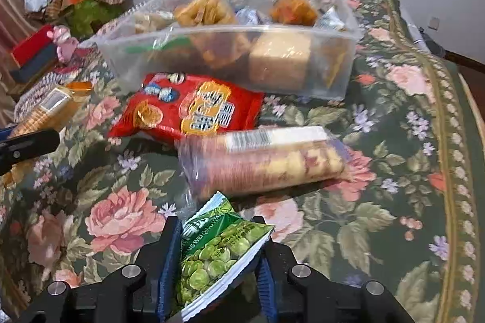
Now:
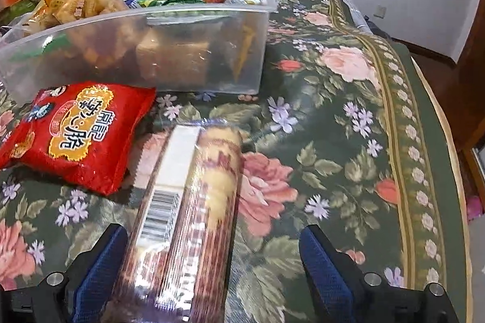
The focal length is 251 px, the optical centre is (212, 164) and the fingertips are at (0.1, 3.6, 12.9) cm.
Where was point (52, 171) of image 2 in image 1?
[182, 146]
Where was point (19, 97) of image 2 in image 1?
[126, 84]
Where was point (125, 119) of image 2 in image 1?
[242, 111]
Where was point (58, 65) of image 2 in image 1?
[168, 61]
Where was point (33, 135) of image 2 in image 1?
[161, 115]
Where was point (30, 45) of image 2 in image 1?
[148, 41]
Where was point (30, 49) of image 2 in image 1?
[146, 44]
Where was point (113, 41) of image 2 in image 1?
[230, 47]
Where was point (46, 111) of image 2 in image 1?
[171, 97]
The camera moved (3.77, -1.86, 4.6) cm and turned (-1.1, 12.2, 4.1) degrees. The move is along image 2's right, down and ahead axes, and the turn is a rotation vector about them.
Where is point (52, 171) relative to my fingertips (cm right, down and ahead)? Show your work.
Same point in image 1: (182, 146)
Lens distortion: too large to triangulate
Estimated depth ≈ 13.5 cm
Right of the camera ≈ -10.1 cm
Down from the camera ≈ 0.4 cm
Offset = (right, down, depth) - fingertips = (-10.1, 0.4, 13.5) - (0.1, 3.6, 12.9) = (-10.2, -3.2, 0.6) cm
Between the fingers? no
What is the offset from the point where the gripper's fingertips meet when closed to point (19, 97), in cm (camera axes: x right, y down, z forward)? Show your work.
Same point in image 1: (126, 84)
Lens distortion: too large to triangulate
Estimated depth ≈ 19.8 cm
Right of the camera ≈ -20.3 cm
Down from the camera ≈ -7.1 cm
Offset = (right, down, depth) - fingertips = (-20.3, -7.1, 19.8) - (0.1, 3.6, 12.9) = (-20.4, -10.7, 6.9) cm
Between the fingers? no
